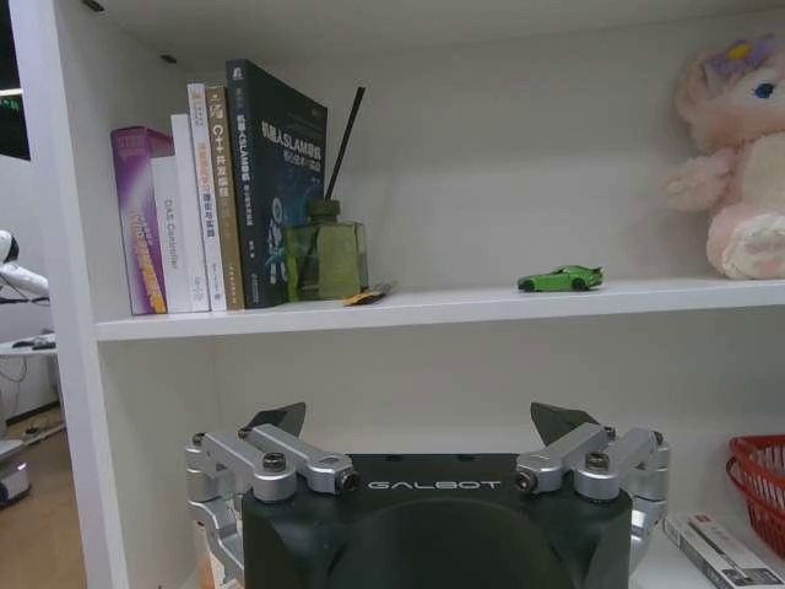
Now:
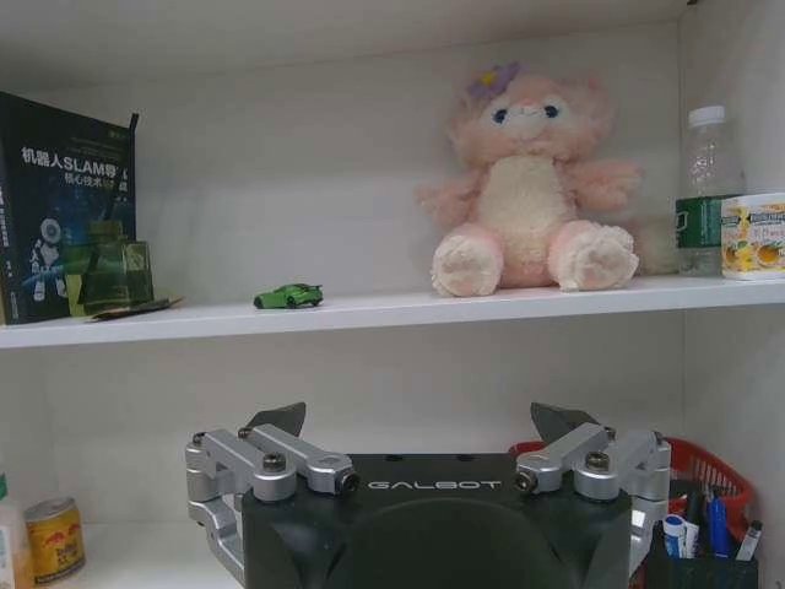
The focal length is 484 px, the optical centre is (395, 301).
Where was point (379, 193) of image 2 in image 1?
[590, 176]
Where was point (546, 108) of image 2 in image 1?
out of view
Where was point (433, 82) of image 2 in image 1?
[653, 60]
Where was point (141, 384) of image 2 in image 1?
[321, 376]
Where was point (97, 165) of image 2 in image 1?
[303, 143]
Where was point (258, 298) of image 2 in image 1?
[528, 281]
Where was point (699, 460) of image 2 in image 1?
out of view
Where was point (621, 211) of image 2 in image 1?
out of view
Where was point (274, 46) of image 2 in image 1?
[502, 18]
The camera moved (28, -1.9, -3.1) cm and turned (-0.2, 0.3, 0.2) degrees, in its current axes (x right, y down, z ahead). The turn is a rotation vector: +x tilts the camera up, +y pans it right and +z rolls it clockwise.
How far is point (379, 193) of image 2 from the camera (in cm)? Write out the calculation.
Same point in image 1: (590, 176)
Lens distortion: small
Without the rotation = (590, 176) rotated by (0.2, -0.3, -0.2) degrees = (587, 174)
Shift in x = 587 − 379 = 208 px
Pixels from centre = 587 − 395 = 192 px
Depth = (focal length × move right − pixels from centre × move ahead) / shift = (484 × 28 − 192 × (-3.1)) / 208 = (13552 − (-595.2)) / 208 = 14147.2 / 208 = 68.0 cm
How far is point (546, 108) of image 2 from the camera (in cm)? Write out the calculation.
Same point in image 1: out of view, so can't triangulate
Depth ≈ 54.6 cm
